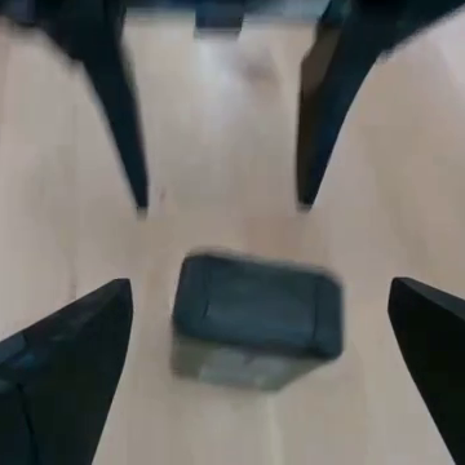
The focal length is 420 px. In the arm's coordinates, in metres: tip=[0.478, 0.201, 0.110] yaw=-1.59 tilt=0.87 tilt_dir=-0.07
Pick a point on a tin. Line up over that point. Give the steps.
Tin: at (257, 317)
Spot straight below the gripper: (246, 338)
Offset right in the picture ≈ 0.004 m
Offset up in the picture ≈ 0.006 m
Picture right, in the arm's axes = (cos(yaw), sin(yaw)) = (cos(-1.59), sin(-1.59)) = (-0.019, -1.000)
Picture up, in the arm's axes = (-sin(yaw), cos(yaw)) = (1.000, -0.019)
Move = offset right · picture right + offset up · picture up = 0.004 · (-0.019, -1.000) + 0.006 · (1.000, -0.019) = (0.006, -0.004) m
Target = tip + move = (0.478, 0.201) + (0.006, -0.004) = (0.484, 0.197) m
Length of the move = √(0.006² + (-0.004)²) = 0.007 m
Lined up to begin with (within 0.02 m)? 0.007 < 0.02, so yes
